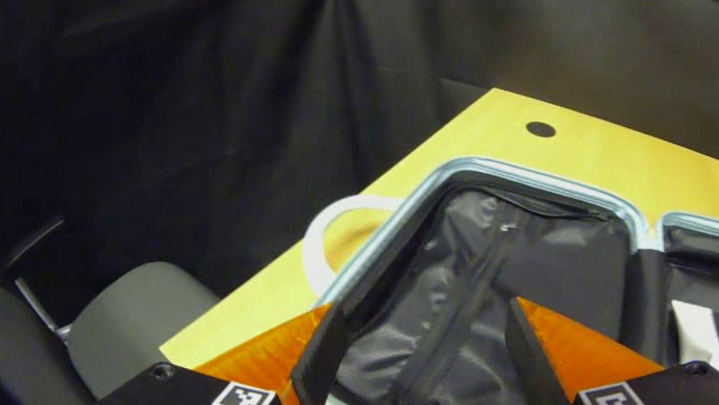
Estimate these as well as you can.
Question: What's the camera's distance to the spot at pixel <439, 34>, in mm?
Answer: 690

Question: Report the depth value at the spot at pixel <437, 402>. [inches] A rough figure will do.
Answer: 8

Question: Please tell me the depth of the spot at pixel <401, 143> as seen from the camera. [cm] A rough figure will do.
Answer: 89

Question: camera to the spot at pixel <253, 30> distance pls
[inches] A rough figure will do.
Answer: 25

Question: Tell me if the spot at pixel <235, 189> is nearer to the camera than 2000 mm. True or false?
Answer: true

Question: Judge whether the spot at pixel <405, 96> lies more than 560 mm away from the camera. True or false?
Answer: true

